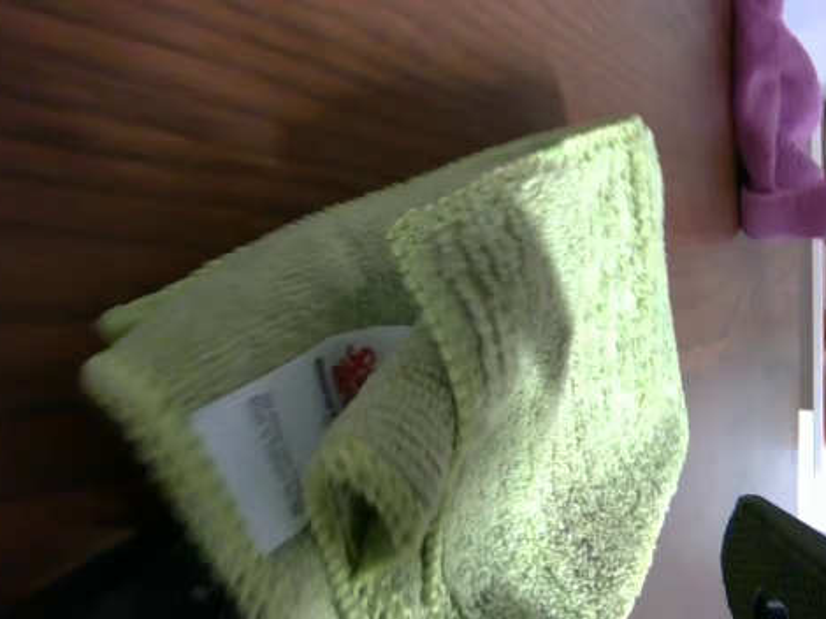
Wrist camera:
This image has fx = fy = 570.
Prompt: How much more must the gripper move forward for its fingers to be level with the purple cloth located at (793, 203)? Reply in plain English.
Response: About 0.364 m along the axis.

Prompt: what in-plane offset gets the end effector aligned with the white tag in the wrist cam view
Reply in plain English.
Response: It needs 0.026 m left and 0.030 m up.

Prompt: What's the depth to the white tag? Reply in plain English.
Response: Maybe 0.069 m.

Prompt: Can you confirm the purple cloth located at (793, 203) lies to the right of the end effector?
Response: Yep.

